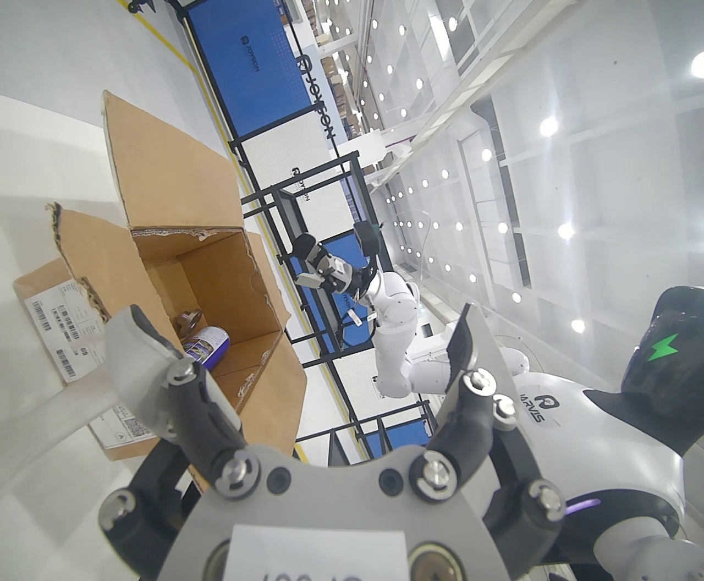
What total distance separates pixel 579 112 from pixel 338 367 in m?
4.904

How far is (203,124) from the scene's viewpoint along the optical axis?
8.076 ft

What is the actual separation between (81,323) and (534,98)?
18.683ft

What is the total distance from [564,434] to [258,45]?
386.5cm

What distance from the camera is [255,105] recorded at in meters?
2.830

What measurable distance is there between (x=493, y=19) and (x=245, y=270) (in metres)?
5.277

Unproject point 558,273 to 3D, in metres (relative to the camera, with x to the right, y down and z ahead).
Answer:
(3.753, -0.365, 4.295)

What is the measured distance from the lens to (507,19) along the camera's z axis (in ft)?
10.410

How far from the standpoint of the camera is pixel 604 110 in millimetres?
3099

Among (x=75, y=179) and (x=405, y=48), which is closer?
(x=75, y=179)

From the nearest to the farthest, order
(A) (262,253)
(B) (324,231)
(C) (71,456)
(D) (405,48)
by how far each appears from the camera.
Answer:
1. (C) (71,456)
2. (A) (262,253)
3. (B) (324,231)
4. (D) (405,48)

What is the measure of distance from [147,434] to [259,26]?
12.673 feet

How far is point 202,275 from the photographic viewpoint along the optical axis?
21.36 inches

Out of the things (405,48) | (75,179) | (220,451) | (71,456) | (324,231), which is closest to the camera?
(220,451)

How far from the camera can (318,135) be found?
114.79 inches

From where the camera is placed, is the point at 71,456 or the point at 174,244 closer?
the point at 71,456

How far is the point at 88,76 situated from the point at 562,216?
558.7 centimetres

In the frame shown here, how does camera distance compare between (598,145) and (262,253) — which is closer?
(262,253)

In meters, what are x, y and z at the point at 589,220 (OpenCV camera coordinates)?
(3.758, -1.106, 3.692)

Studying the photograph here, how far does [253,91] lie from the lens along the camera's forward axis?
2790 millimetres

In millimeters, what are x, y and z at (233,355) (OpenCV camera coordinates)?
(-201, 117, 512)

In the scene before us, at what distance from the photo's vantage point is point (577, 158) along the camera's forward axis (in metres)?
3.590

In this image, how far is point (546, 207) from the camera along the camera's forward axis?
4.121 metres
